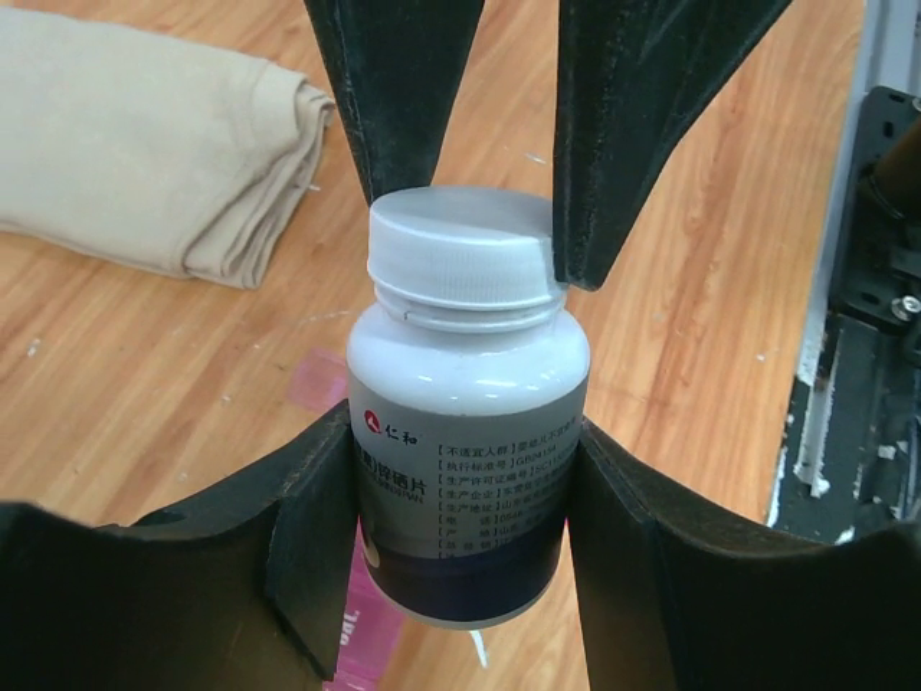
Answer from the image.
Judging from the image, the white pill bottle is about 3.6 inches long.
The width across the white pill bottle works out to 1.8 inches.
